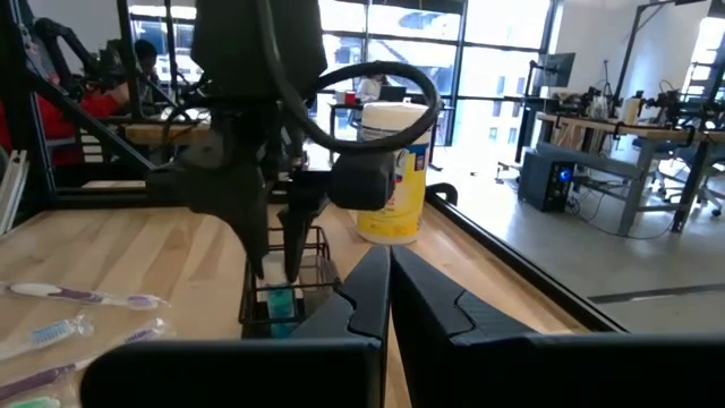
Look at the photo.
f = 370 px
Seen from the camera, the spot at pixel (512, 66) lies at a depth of 4.3 metres.
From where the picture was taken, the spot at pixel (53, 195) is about 0.6 metres away.
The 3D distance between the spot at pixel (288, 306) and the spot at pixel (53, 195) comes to 0.6 metres.
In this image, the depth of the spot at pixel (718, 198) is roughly 3.2 metres.
